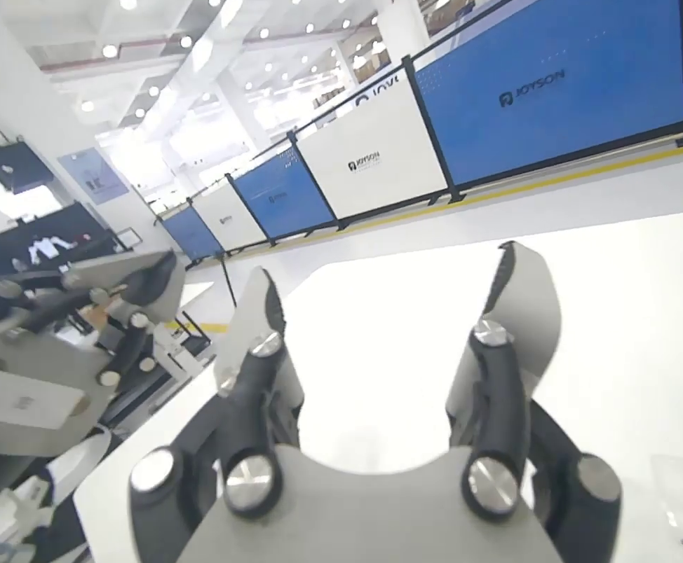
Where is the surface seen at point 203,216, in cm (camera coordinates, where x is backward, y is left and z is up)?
(-465.5, 186.1, 94.2)

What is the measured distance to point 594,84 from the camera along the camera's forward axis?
1.557 metres

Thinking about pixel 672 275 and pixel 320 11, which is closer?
pixel 672 275

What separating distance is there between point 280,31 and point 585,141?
20.082 ft

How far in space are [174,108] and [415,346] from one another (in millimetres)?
6975

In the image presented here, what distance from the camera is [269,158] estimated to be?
338.1 centimetres

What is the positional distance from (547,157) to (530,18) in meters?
0.807

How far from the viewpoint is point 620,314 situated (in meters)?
0.269

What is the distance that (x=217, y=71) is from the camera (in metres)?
5.815

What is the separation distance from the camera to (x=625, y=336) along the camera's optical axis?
25.1 cm

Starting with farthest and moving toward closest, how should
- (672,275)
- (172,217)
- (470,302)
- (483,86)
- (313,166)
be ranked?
(172,217) → (313,166) → (483,86) → (470,302) → (672,275)

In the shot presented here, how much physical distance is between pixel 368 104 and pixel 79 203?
4.237m

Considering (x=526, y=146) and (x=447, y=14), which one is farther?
(x=447, y=14)

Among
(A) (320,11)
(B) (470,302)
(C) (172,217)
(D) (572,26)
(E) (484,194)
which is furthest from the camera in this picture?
(A) (320,11)

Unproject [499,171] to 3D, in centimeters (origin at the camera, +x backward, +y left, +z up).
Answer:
(-218.9, -120.4, 83.1)

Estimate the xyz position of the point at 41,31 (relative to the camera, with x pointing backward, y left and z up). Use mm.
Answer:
(-4853, 4220, 3586)

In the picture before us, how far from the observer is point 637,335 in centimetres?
24.6

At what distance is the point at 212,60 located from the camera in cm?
569.3

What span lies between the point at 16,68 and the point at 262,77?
3.282 metres

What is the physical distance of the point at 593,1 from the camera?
4.507 ft

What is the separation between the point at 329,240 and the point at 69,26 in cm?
547.7

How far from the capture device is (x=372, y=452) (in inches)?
11.92

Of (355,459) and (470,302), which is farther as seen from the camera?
(470,302)
